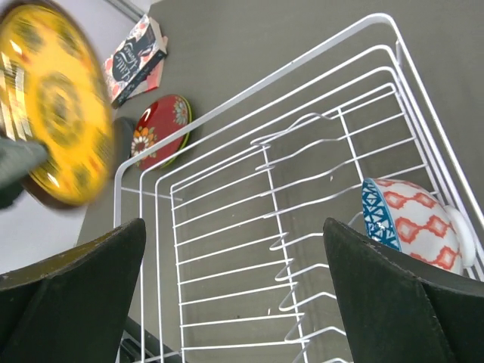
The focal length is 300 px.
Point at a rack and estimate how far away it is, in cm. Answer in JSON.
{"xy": [265, 174], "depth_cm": 42.8}
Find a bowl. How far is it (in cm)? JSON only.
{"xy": [411, 222], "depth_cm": 19.5}
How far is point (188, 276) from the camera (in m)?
0.468
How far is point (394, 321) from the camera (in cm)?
8.2
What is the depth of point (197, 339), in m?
0.428
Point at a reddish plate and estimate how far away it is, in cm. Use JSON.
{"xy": [159, 130], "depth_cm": 58.4}
